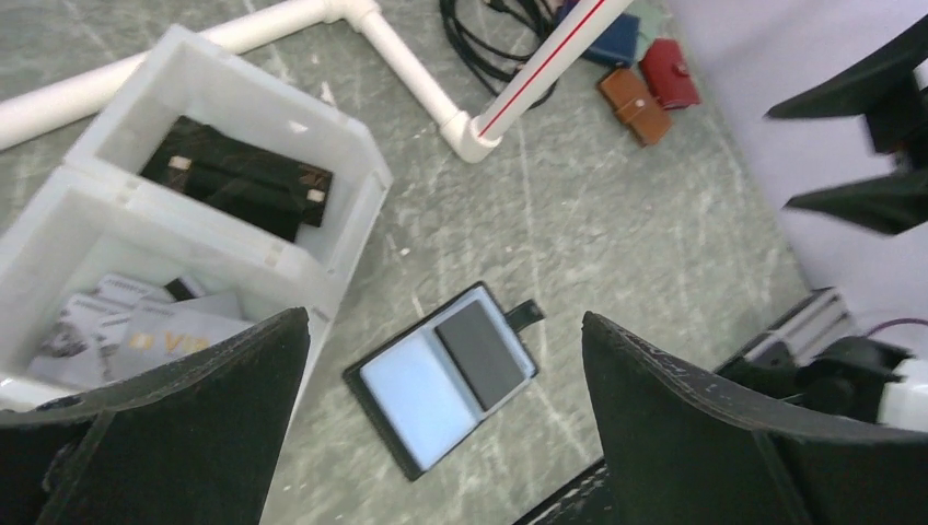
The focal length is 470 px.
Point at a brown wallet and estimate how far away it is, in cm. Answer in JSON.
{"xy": [642, 115], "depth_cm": 60.1}
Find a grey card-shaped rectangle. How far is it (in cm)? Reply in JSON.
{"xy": [468, 333], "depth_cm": 41.7}
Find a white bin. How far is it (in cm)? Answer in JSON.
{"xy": [104, 223], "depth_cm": 30.0}
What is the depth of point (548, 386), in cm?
45.6
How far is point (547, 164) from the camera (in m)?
0.54
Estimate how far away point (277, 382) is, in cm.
12.5
